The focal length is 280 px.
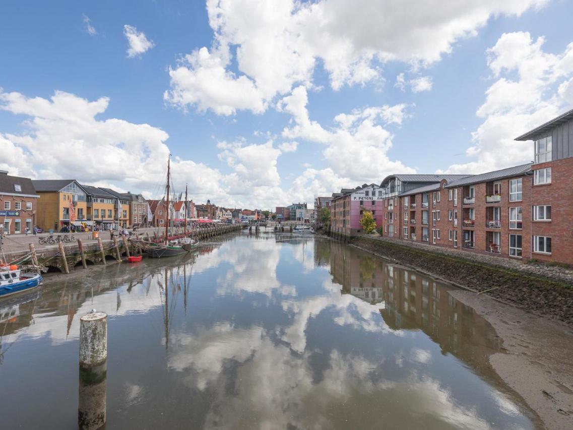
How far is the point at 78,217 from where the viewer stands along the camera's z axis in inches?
2163

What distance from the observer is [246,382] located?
972cm

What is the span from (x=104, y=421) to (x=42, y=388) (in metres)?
3.75

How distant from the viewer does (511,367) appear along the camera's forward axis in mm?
11250

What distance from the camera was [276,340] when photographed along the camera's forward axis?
526 inches

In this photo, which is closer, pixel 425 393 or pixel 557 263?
pixel 425 393

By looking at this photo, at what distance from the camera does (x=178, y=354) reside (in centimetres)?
1160

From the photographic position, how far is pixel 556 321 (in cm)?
1563

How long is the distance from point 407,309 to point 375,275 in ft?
37.0

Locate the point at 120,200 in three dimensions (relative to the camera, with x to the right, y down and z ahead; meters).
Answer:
(-41.15, -3.44, 68.32)

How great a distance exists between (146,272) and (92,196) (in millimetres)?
41067

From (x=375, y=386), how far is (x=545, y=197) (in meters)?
21.1

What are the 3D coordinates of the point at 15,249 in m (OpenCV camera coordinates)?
(-24.33, 3.13, 24.38)

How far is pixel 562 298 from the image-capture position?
16768 millimetres

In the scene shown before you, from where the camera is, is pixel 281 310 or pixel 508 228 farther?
pixel 508 228

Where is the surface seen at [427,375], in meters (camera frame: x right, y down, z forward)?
(5.14, 5.90, 10.69)

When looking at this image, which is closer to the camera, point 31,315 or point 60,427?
point 60,427

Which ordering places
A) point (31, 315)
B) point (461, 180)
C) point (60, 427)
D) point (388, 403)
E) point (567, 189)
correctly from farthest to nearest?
point (461, 180), point (567, 189), point (31, 315), point (388, 403), point (60, 427)

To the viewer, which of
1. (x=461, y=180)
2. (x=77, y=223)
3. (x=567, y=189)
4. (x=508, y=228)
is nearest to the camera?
(x=567, y=189)

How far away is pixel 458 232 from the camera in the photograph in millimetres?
33778

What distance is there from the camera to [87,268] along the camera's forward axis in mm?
28326

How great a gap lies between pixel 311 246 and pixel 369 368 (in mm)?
50446

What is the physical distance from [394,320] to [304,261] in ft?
77.5
